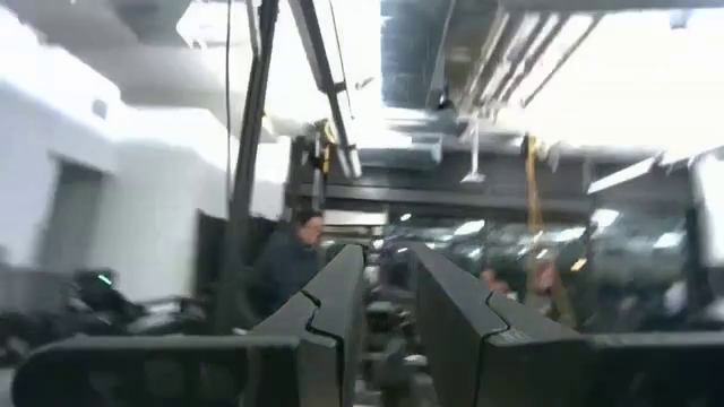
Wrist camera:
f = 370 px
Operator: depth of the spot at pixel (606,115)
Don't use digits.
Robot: three hundred thirty-seven centimetres
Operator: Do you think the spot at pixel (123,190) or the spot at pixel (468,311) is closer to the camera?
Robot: the spot at pixel (468,311)
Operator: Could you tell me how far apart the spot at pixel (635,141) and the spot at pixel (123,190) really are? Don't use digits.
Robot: four hundred eighty-eight centimetres
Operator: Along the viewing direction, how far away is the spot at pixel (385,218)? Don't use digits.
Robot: four hundred twenty centimetres
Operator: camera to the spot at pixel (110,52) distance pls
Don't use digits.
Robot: two hundred seventy centimetres
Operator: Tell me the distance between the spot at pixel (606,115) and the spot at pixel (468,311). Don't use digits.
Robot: four hundred eight centimetres
